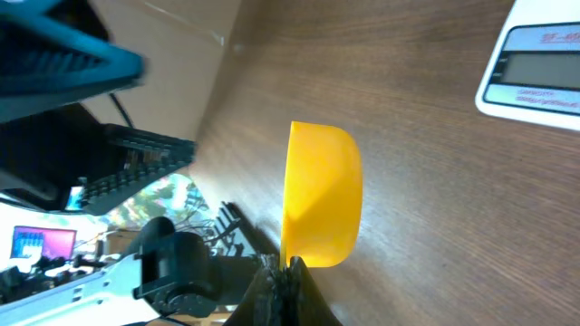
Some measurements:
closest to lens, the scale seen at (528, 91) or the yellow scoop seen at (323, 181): The yellow scoop.
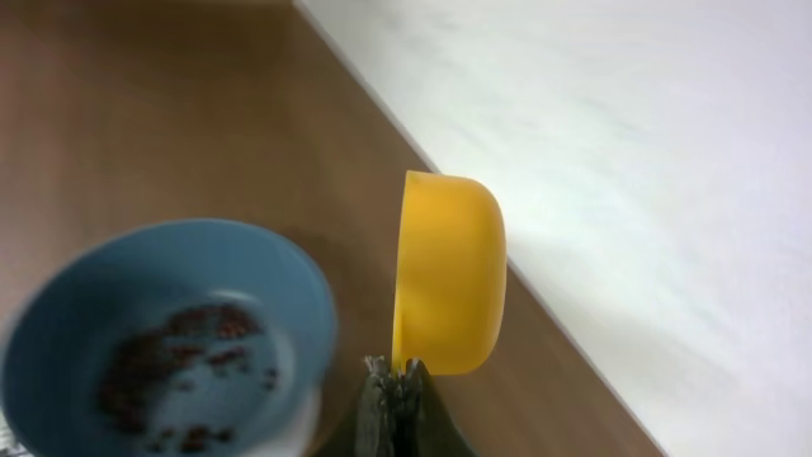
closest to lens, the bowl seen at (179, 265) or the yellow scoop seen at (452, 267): The yellow scoop.
